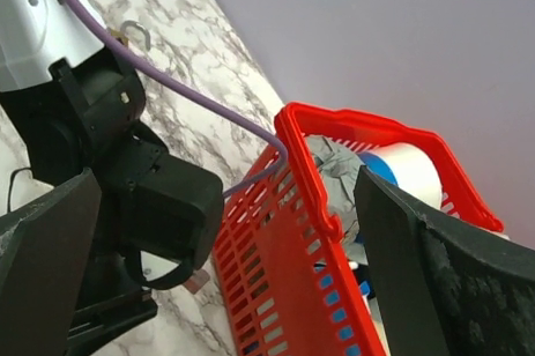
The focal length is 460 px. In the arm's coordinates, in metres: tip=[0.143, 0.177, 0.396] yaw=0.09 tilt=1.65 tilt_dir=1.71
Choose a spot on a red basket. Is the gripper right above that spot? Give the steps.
Red basket: at (305, 338)
Spot straight below the gripper: below the picture
Offset right in the picture ≈ 0.239 m
Offset up in the picture ≈ 0.071 m
Picture right, in the arm's axes = (cos(yaw), sin(yaw)) = (cos(0.09), sin(0.09)) = (0.996, 0.090)
Picture up, in the arm's axes = (-sin(yaw), cos(yaw)) = (-0.090, 0.996)
Move = offset right × picture right + offset up × picture up = 0.239 × (0.996, 0.090) + 0.071 × (-0.090, 0.996) = (0.232, 0.092) m
Target = tip + move = (0.143, 0.177) + (0.232, 0.092) = (0.375, 0.269) m
Distance to move = √(0.232² + 0.092²) = 0.250 m
Lined up (within 0.02 m)? 0.250 ≥ 0.02, so no
